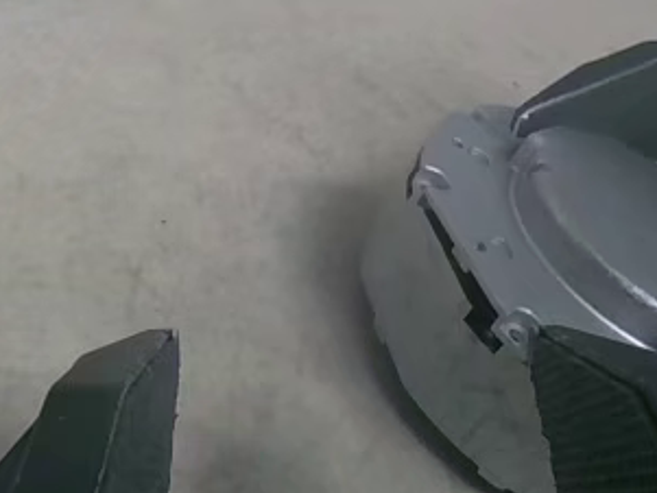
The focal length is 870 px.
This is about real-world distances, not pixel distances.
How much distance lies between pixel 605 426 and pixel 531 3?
0.24 m

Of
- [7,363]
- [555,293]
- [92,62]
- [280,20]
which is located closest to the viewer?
[7,363]

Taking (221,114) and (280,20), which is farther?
(280,20)

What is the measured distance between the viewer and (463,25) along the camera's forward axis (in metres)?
0.26

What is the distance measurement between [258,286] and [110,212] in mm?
29

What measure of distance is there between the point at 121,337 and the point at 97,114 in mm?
53

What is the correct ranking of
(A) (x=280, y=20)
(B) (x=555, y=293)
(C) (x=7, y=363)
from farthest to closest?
(A) (x=280, y=20) → (B) (x=555, y=293) → (C) (x=7, y=363)

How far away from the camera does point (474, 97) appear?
0.23m

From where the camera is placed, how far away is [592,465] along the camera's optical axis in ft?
0.30

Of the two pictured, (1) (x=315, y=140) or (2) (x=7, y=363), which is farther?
(1) (x=315, y=140)

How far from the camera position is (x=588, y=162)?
16.2 cm

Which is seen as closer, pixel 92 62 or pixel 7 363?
pixel 7 363

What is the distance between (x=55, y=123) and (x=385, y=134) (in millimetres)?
78

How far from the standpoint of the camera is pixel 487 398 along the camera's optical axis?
0.443 feet

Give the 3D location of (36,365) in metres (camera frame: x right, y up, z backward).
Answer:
(-0.042, -0.017, -0.120)

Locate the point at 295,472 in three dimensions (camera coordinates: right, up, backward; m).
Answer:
(-0.005, -0.034, -0.127)

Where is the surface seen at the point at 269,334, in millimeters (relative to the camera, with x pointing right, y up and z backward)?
(-10, -15, -143)

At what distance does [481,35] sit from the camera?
264 mm

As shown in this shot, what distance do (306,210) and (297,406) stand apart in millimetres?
48

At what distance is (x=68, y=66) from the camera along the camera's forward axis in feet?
0.56

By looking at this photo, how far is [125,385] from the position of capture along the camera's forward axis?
0.08 metres

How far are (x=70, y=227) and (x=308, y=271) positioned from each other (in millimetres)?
44

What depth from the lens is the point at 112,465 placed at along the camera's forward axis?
2.77 inches
